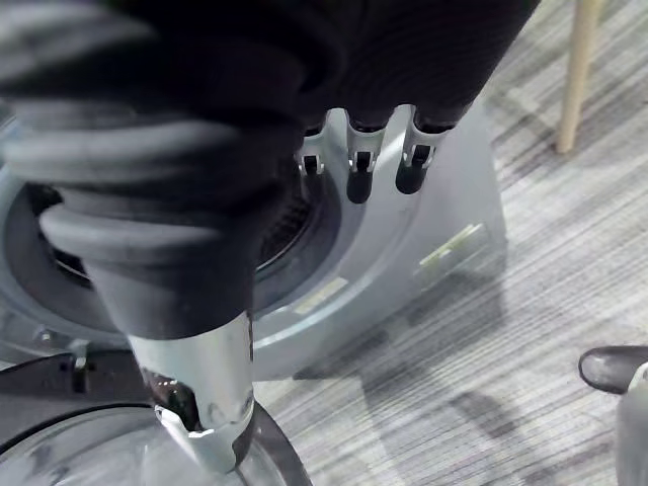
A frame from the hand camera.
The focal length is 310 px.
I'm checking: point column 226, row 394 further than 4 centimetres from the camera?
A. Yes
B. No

A

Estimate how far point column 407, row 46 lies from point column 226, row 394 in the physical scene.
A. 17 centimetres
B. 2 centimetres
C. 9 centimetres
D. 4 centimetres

C

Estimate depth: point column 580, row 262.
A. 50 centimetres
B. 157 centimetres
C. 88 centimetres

A

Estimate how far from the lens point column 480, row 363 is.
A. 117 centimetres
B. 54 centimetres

B

